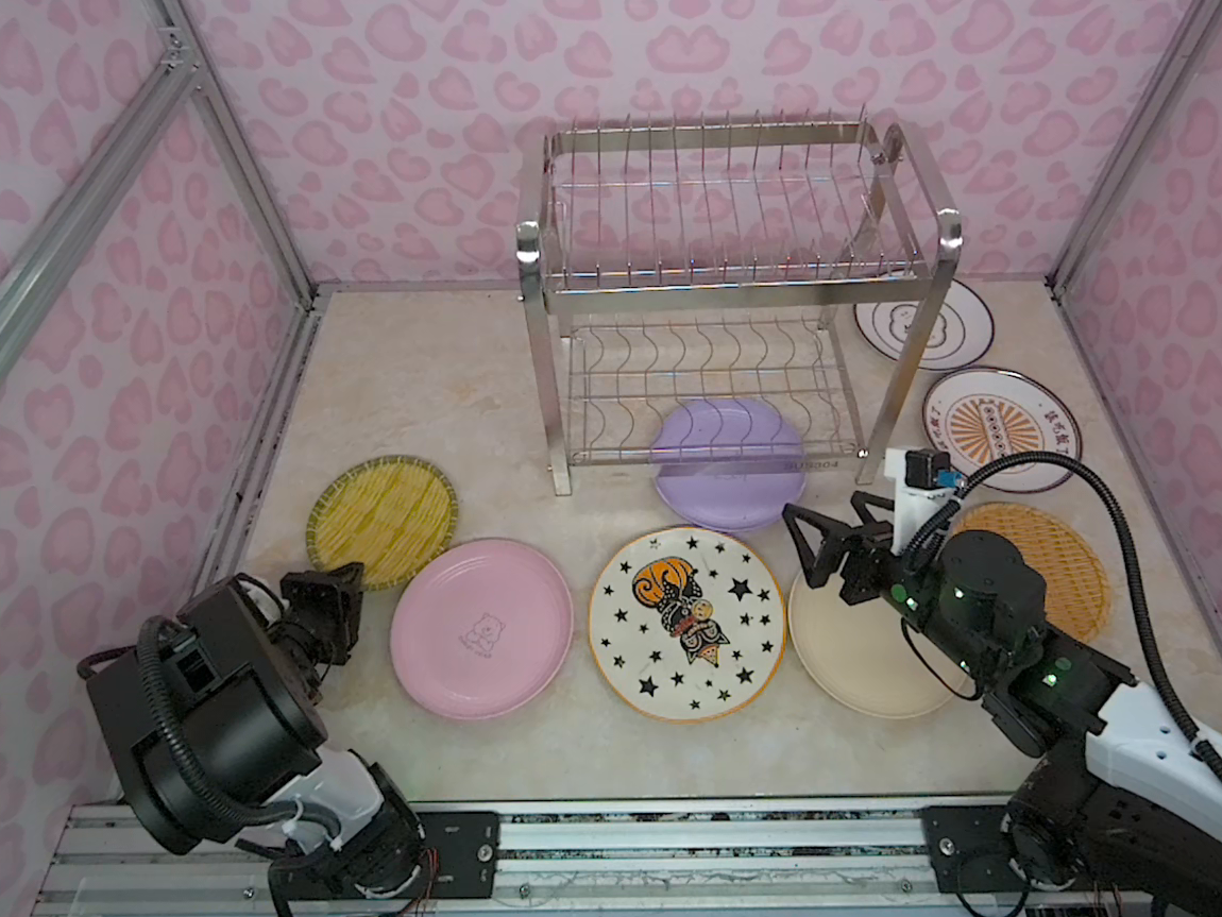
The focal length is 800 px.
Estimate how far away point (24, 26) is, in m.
0.723
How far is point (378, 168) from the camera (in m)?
1.101
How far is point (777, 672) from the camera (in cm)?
84.5
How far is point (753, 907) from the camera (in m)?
0.725
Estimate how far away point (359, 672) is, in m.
0.859
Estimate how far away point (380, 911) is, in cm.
71.5
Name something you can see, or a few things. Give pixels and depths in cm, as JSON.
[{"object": "white plate black rim", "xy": [964, 328], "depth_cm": 116.2}, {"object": "white star cartoon plate", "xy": [686, 623], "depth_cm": 88.6}, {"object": "purple shell-shaped plate", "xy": [725, 461], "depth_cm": 103.5}, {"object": "steel two-tier dish rack", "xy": [703, 258], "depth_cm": 124.3}]
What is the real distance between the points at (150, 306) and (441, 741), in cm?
58.0
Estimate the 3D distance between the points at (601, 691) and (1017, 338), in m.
0.775
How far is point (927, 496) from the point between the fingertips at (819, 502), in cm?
13.2
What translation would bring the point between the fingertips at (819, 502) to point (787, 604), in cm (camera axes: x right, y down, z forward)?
-1.4, 13.0, 9.4
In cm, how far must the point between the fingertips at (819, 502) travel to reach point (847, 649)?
19.5
